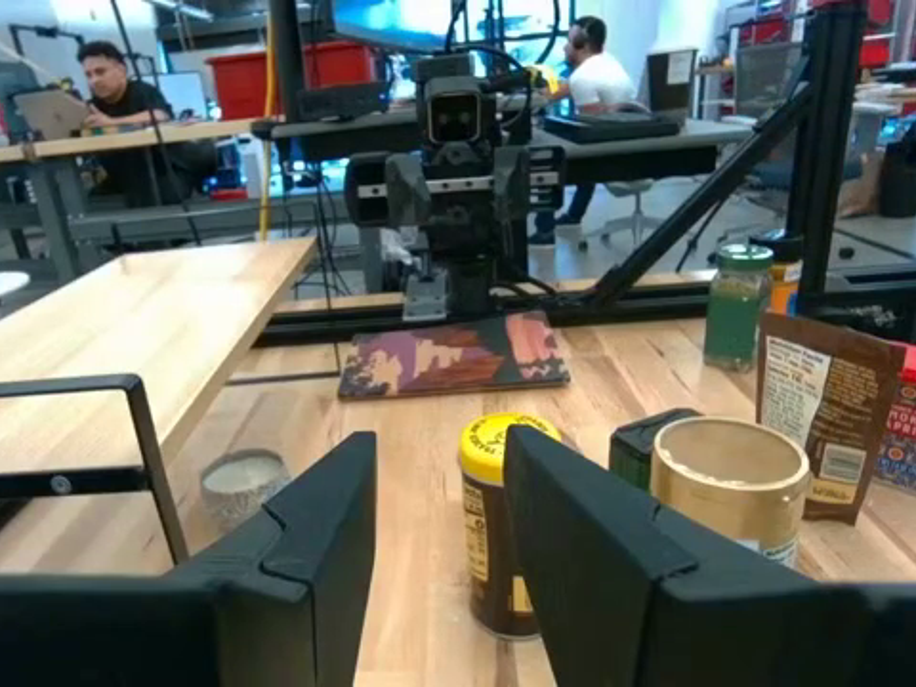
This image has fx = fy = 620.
In the end effector's own frame, reaching the yellow-lidded jar at 502,609 takes a move of 4.6 cm right, 17.5 cm down and 15.3 cm forward.
To line the gripper up with the packet at 829,369, it needs to move 23.2 cm right.
